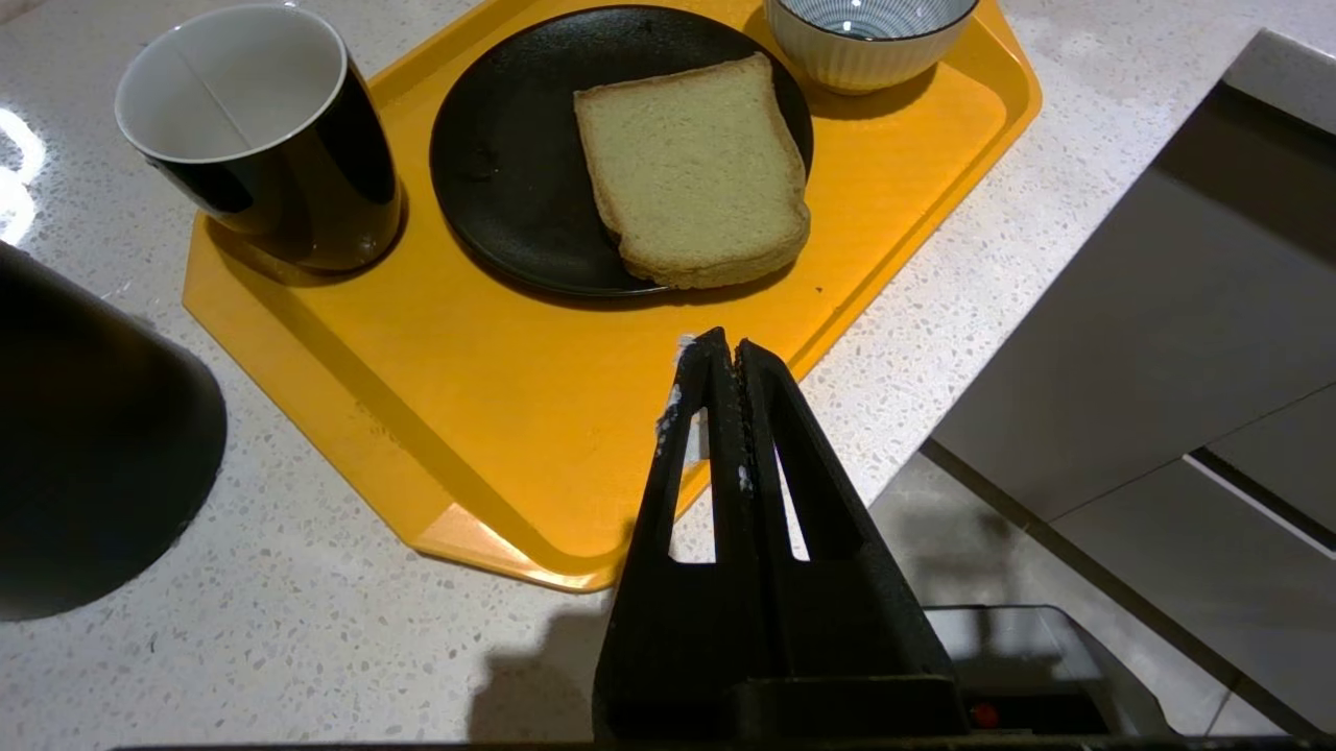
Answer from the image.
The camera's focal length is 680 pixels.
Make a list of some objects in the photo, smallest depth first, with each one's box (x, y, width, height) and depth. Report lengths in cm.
- black cylindrical container: [0, 243, 226, 377], 25.4 cm
- yellow tray: [184, 0, 857, 590], 31.1 cm
- black and white cup: [115, 4, 288, 267], 31.7 cm
- bread slice: [574, 53, 236, 235], 33.9 cm
- black plate: [430, 6, 383, 290], 36.0 cm

